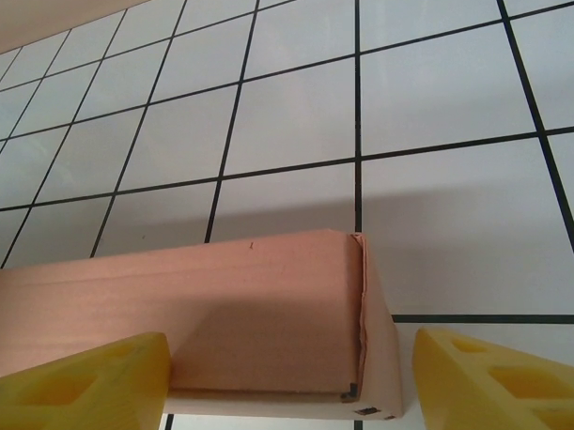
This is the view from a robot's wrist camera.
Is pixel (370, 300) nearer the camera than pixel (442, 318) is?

yes

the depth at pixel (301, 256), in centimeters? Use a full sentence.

The depth of pixel (301, 256) is 9.8 centimetres.

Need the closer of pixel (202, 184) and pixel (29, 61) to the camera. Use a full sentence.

In the comparison between pixel (202, 184) and pixel (29, 61), the closer to the camera is pixel (202, 184).

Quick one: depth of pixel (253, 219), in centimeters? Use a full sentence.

Relative to the camera, pixel (253, 219) sits at a depth of 24.1 centimetres.

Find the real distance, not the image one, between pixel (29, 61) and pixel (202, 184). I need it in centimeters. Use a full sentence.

The segment joining pixel (29, 61) and pixel (202, 184) has a length of 42.6 centimetres.

